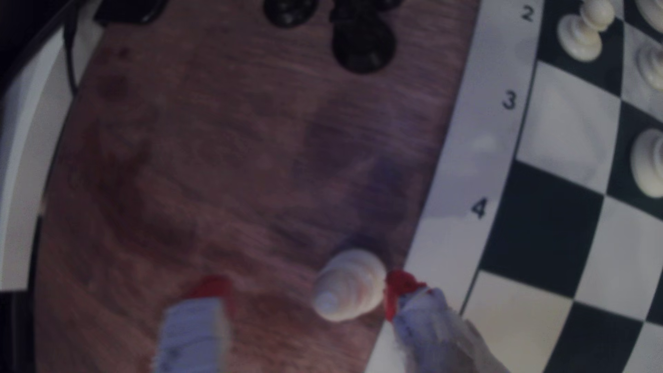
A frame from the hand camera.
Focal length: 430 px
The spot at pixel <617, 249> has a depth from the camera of 11.7 cm.
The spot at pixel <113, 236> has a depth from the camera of 15.4 cm.
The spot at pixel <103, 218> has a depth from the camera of 15.5 cm.
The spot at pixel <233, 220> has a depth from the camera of 14.3 cm.
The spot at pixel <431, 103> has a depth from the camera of 13.2 cm.
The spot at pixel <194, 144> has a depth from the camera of 14.8 cm.
